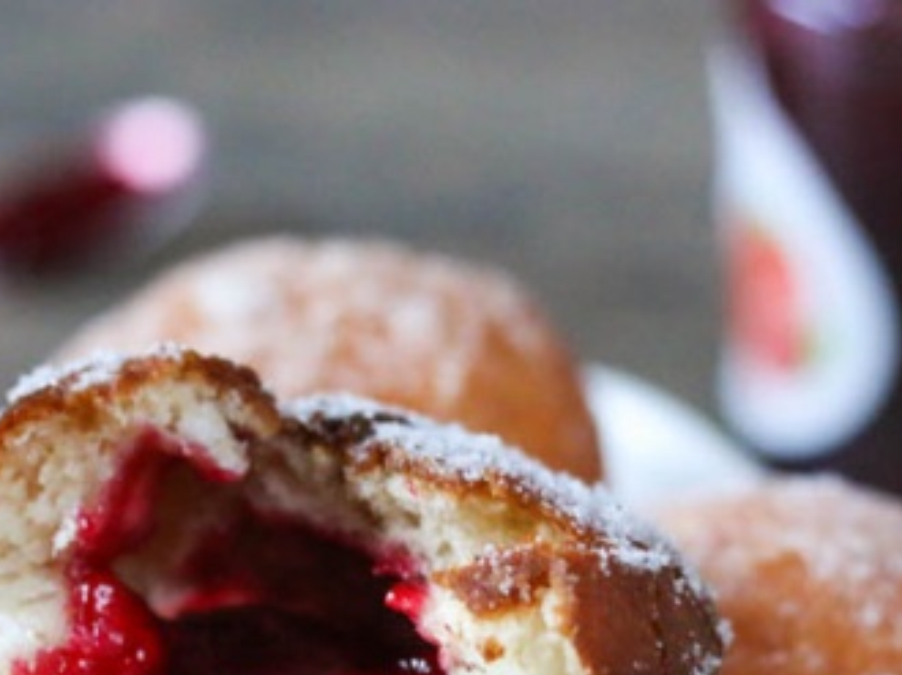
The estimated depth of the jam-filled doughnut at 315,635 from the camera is 28.7 centimeters.
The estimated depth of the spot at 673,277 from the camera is 60.4 centimeters.
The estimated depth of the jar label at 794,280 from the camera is 46.0 centimeters.
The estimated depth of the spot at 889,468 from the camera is 46.9 centimeters.
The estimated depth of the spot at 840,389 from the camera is 46.6 centimeters.
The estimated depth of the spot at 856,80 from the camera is 42.7 centimeters.
